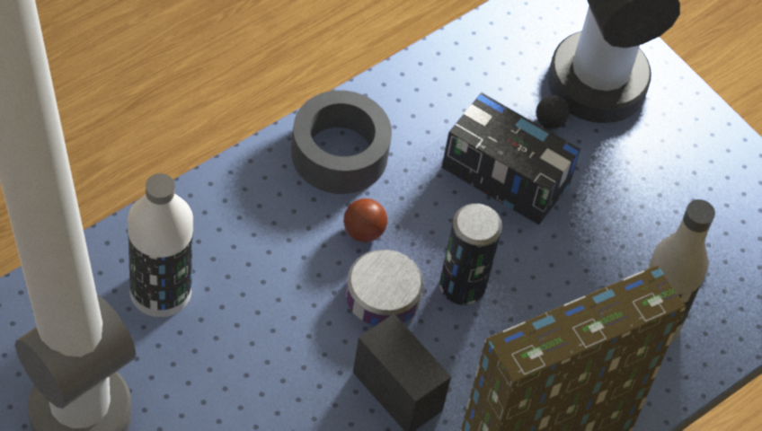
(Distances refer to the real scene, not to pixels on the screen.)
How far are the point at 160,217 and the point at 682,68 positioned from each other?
741 mm

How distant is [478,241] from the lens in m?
2.083

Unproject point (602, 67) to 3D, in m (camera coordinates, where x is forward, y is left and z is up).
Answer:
(2.301, -0.260, 0.174)

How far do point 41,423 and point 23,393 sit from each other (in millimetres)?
68

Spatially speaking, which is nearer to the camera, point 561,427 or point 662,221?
point 561,427

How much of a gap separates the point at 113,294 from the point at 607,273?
559 mm

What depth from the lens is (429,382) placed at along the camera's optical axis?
2.046 m

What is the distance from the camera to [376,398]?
2117mm

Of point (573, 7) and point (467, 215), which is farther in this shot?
point (573, 7)

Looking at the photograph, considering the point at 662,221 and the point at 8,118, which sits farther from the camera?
the point at 662,221

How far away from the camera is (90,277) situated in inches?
73.24

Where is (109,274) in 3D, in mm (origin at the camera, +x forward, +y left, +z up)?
(2174, 302, -65)

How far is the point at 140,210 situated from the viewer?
6.630 ft

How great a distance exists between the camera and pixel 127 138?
9.960 ft

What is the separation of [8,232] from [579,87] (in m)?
1.003

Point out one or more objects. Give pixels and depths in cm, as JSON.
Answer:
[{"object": "can", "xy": [470, 254], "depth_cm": 210.1}]

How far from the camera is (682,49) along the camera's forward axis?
3.235m

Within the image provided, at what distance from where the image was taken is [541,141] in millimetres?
2238
